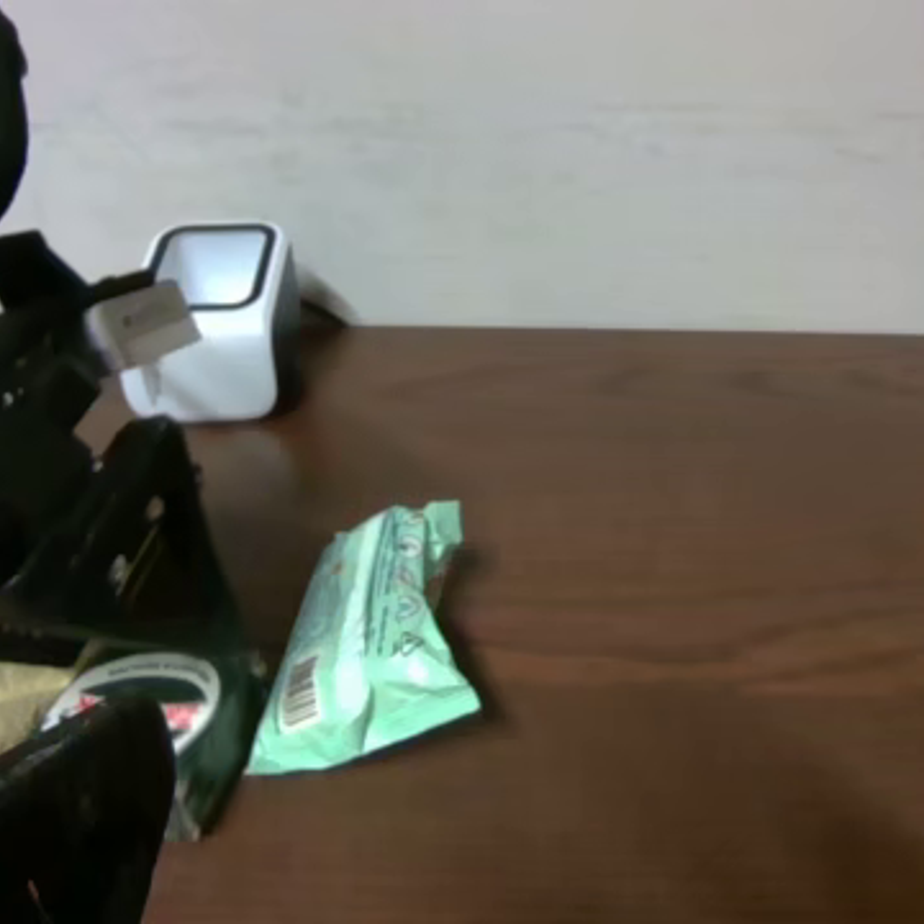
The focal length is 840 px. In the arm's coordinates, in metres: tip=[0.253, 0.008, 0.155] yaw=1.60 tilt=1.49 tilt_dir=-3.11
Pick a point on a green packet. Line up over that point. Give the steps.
Green packet: at (373, 689)
Spot straight below the gripper: below the picture
Offset right in the picture ≈ -0.072 m
Offset up in the picture ≈ 0.139 m
Picture right, in the arm's axes = (cos(yaw), sin(yaw)) = (cos(1.60), sin(1.60)) = (-0.029, 1.000)
Picture up, in the arm's axes = (-sin(yaw), cos(yaw)) = (-1.000, -0.029)
Move = offset right * picture right + offset up * picture up = -0.072 * (-0.029, 1.000) + 0.139 * (-1.000, -0.029) = (-0.137, -0.076) m
Target = tip + move = (0.253, 0.008) + (-0.137, -0.076) = (0.116, -0.068) m
Length of the move = sqrt((-0.137)^2 + (-0.076)^2) = 0.157 m
Lined up already (within 0.02 m)? 0.157 >= 0.02, so no
